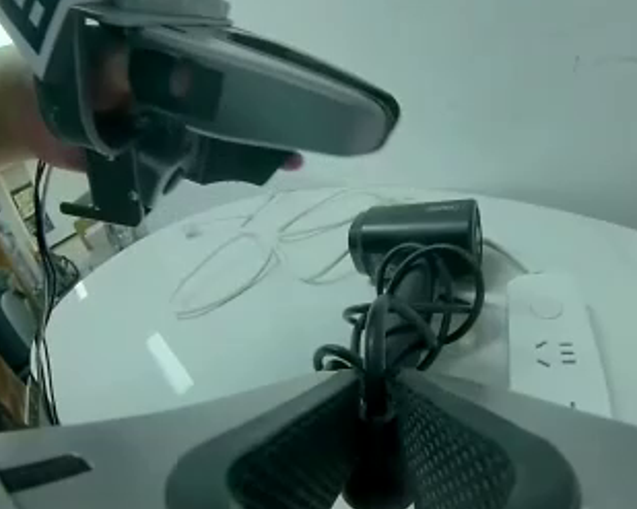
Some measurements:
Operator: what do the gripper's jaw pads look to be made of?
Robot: They look like dark textured rubber or plastic.
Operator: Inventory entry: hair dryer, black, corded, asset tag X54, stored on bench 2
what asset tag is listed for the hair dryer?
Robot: X54
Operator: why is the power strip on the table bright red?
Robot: It isn't red, it's white.
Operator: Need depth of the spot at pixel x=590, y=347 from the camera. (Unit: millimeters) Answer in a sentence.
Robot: From the viewpoint of this photo, the spot at pixel x=590, y=347 is 137 millimetres away.
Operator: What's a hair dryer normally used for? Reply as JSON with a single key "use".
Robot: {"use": "drying hair with blown air"}
